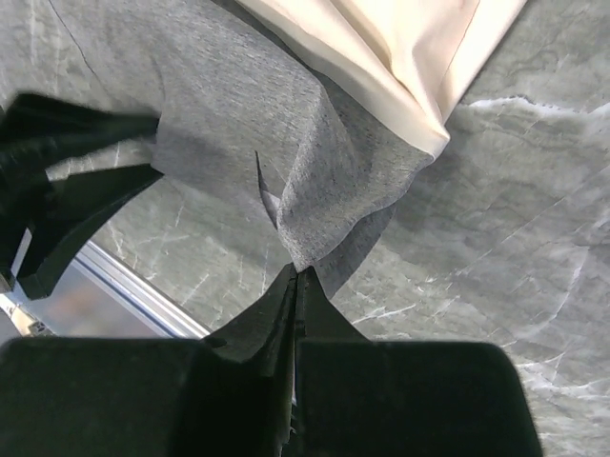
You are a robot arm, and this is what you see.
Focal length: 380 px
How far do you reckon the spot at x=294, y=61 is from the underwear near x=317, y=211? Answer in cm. Roughly 7.8 cm.
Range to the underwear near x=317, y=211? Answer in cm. Roughly 16.4 cm.
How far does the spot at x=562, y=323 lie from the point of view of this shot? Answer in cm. Roughly 18.0 cm.
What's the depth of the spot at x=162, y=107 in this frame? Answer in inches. Roughly 10.0 in.
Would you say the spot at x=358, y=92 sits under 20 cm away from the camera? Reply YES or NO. YES.
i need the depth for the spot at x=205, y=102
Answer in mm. Roughly 229 mm.
